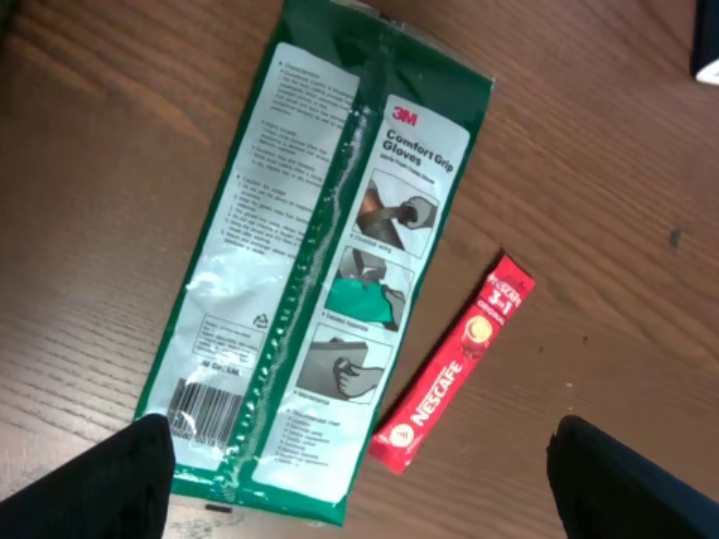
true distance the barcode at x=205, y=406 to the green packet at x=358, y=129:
17.8 cm
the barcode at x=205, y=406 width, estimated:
3.7 cm
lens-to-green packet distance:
28.1 cm
